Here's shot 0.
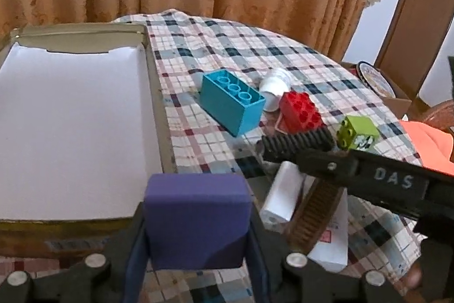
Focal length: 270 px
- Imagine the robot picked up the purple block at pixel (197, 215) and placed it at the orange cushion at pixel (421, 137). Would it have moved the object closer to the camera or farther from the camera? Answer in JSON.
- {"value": "farther"}
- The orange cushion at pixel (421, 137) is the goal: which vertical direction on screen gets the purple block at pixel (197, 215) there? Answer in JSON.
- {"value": "up"}
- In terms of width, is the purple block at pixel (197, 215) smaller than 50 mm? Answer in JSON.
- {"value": true}
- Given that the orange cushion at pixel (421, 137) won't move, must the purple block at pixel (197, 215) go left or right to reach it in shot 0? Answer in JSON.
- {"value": "right"}
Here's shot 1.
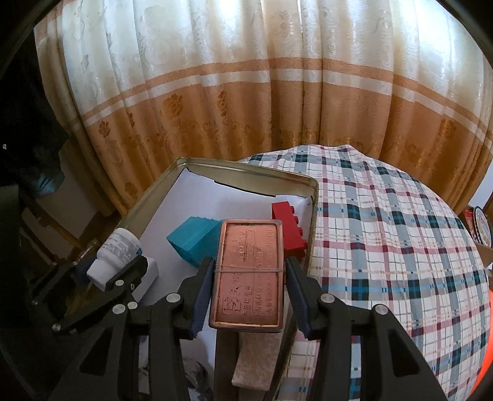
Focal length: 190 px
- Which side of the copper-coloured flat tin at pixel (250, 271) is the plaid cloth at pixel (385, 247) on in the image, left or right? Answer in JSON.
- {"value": "right"}
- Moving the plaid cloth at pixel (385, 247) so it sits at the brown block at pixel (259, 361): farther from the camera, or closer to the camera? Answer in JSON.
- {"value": "closer"}
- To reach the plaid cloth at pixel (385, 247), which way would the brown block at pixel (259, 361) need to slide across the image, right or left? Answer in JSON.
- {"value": "right"}
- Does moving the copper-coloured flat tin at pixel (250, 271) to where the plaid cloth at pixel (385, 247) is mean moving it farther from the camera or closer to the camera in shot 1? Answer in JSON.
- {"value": "farther"}
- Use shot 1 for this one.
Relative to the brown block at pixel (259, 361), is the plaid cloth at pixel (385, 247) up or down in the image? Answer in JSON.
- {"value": "up"}
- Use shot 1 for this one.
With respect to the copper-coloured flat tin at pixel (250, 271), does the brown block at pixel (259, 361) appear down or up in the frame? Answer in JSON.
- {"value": "down"}
